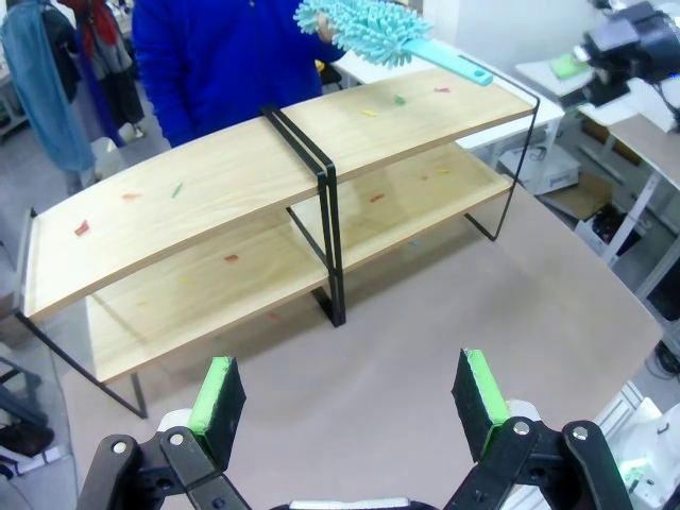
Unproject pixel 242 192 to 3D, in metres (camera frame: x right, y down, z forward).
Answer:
(-0.115, -0.081, 0.442)

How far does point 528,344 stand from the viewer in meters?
0.670

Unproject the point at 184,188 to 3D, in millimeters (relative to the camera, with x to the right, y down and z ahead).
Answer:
(-196, -91, 455)

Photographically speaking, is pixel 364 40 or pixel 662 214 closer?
pixel 364 40

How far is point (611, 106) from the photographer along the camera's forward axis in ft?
4.638

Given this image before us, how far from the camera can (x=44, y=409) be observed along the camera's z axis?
1.369 m

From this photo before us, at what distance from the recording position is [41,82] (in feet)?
5.607

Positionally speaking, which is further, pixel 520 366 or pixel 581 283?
pixel 581 283

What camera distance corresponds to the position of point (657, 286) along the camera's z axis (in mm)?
1444

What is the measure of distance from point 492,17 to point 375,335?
1729 millimetres

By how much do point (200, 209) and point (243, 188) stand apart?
0.058 metres

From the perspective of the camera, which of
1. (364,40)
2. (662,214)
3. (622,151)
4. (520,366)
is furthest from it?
(622,151)

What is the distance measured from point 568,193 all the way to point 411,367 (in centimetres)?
204.4

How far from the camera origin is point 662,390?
52.82 inches

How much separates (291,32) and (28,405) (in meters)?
1.990

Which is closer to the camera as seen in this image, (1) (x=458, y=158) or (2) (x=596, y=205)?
(1) (x=458, y=158)

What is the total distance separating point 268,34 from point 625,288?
3.251 ft

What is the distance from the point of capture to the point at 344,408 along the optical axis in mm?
618

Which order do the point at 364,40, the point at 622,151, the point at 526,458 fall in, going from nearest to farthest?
the point at 526,458, the point at 364,40, the point at 622,151

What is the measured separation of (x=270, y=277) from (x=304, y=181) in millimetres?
196

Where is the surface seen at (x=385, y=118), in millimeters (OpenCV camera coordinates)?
(66, -208, 537)

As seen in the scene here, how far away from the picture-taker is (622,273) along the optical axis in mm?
1754

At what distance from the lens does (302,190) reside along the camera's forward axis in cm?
44.1
